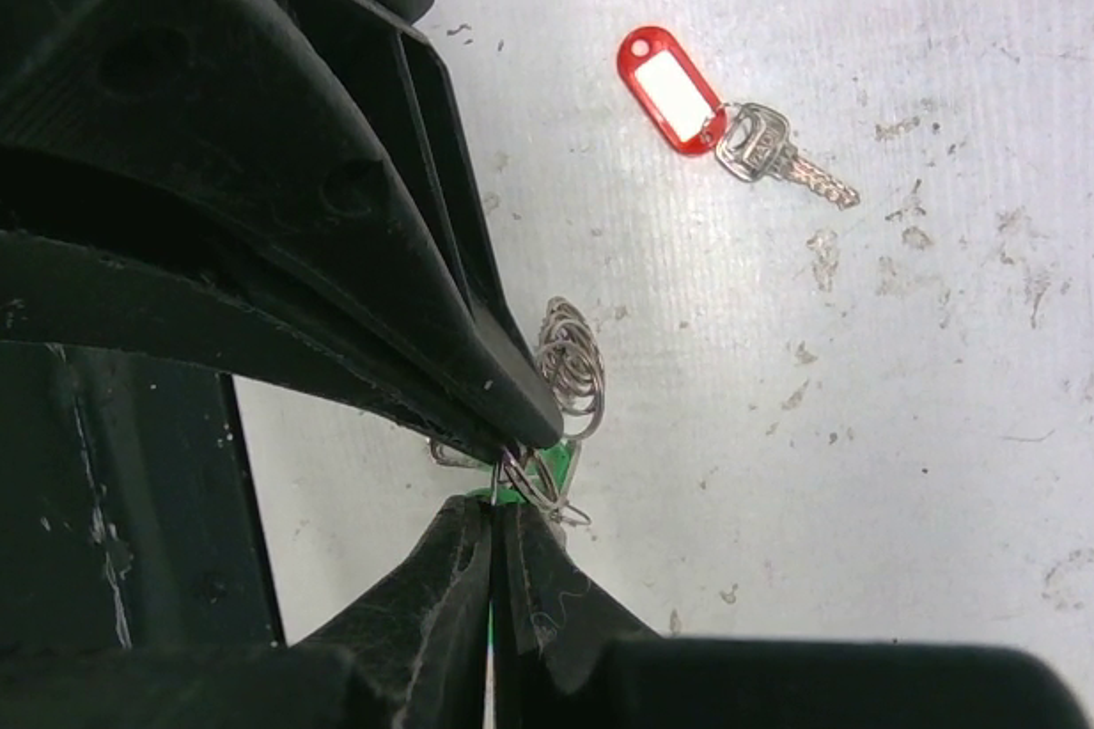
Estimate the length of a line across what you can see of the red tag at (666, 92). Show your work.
Actual size ≈ 2.2 cm
Endpoints: (646, 108), (697, 71)
Size in pixels = sqrt((697 - 646)^2 + (108 - 71)^2) = 63 px
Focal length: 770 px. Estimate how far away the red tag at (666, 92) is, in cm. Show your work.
Distance from the camera = focal length * actual size / size in pixels = 770 * 2.2 / 63 = 26.9 cm
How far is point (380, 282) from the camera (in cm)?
10.5
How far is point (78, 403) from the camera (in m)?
0.308
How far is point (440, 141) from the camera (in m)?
0.148
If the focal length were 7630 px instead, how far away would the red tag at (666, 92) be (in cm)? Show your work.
Distance from the camera = focal length * actual size / size in pixels = 7630 * 2.2 / 63 = 266.4 cm
